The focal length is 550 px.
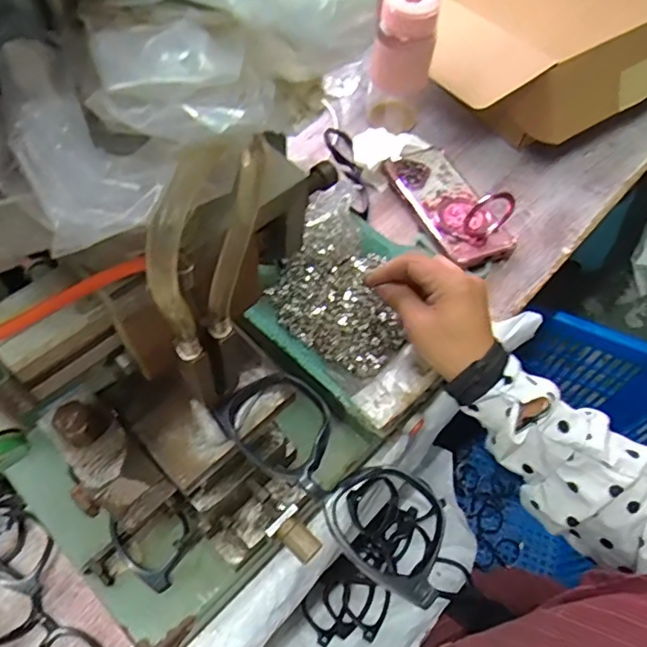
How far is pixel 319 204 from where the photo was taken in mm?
487

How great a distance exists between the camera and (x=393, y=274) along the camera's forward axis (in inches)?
16.53

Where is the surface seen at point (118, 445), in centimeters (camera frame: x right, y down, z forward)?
(-10.1, 6.1, 27.0)

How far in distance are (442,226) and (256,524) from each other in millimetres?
361

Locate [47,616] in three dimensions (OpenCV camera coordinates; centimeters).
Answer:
(-19.9, 21.1, 38.8)

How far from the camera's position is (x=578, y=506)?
38.4 centimetres

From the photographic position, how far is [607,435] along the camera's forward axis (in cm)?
39.4

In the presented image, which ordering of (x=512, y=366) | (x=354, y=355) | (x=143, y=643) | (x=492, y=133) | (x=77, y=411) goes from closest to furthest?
(x=77, y=411) → (x=143, y=643) → (x=512, y=366) → (x=354, y=355) → (x=492, y=133)

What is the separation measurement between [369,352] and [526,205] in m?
0.308

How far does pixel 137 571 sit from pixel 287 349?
0.624 ft

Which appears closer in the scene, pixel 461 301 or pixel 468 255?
pixel 461 301

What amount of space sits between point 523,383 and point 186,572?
0.271 metres

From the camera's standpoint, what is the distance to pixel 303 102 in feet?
0.478

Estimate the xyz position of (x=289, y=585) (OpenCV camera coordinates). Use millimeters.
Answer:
(-26, 199, 412)

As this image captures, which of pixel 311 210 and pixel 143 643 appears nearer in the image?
pixel 143 643

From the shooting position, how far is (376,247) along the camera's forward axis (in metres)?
0.510

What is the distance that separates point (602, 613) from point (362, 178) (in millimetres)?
488

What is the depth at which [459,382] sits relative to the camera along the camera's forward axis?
39.9 cm

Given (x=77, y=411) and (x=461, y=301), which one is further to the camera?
(x=461, y=301)

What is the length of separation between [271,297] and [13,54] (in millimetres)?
356

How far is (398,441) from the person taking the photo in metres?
0.475

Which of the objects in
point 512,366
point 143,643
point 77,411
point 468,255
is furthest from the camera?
point 468,255

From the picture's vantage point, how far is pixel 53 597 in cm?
40.0
